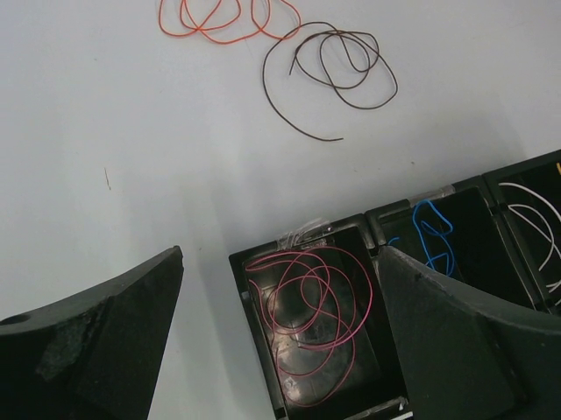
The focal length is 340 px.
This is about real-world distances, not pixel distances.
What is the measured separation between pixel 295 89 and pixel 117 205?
0.236 metres

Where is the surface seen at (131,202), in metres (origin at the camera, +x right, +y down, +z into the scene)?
(-0.158, -0.011, 0.353)

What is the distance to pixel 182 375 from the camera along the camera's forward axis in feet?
1.055

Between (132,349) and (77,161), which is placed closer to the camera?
(132,349)

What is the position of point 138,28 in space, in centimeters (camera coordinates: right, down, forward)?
(-17.2, -21.8, 40.1)

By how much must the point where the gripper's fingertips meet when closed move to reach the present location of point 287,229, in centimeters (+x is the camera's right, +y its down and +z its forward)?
(0.7, 0.0, 21.3)

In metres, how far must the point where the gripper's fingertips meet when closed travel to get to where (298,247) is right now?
0.140

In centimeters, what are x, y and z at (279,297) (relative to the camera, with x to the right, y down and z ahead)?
(-0.4, 8.5, 34.2)

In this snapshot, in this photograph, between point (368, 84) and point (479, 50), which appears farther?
point (479, 50)

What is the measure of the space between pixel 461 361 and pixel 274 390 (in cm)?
20.5

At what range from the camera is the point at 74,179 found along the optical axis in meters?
0.353

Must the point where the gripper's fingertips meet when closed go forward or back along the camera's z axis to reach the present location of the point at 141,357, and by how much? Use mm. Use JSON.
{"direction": "back", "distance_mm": 45}

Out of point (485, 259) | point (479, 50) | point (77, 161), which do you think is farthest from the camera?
point (479, 50)

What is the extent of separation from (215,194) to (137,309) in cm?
26.8

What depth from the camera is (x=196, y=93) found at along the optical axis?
0.389 metres

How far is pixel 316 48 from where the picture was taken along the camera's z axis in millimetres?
418

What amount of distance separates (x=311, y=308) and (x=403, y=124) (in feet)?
0.787

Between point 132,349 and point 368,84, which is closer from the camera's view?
point 132,349

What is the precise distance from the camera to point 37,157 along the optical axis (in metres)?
0.354

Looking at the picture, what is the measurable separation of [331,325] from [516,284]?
17.1cm

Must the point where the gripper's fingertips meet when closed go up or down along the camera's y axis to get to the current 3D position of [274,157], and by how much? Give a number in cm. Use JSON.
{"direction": "up", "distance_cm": 8.0}

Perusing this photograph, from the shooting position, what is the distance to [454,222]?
0.355 meters

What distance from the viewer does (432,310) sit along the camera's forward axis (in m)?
0.096

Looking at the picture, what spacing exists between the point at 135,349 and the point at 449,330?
88 mm

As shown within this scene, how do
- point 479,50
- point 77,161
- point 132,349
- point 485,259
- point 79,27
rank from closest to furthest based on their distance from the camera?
1. point 132,349
2. point 485,259
3. point 77,161
4. point 79,27
5. point 479,50

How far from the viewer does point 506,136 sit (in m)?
0.416

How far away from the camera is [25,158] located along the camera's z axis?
1.158 ft
